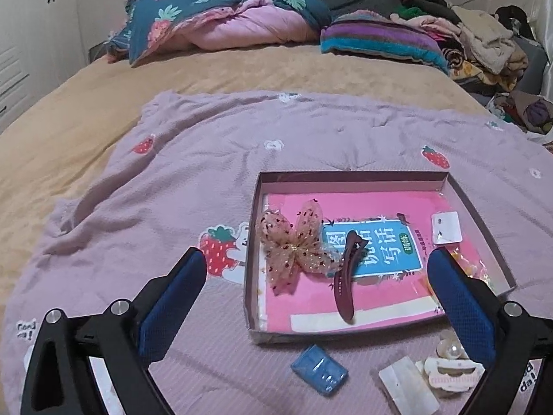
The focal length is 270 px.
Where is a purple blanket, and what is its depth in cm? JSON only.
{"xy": [272, 125], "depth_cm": 53.2}
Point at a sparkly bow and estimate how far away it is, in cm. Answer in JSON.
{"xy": [300, 247], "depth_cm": 30.0}
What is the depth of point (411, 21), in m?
1.44
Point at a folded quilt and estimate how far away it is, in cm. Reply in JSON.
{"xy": [236, 19], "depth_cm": 105.6}
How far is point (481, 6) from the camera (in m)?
1.63
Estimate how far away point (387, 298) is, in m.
0.27
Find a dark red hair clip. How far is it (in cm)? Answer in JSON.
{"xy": [348, 278], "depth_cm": 26.5}
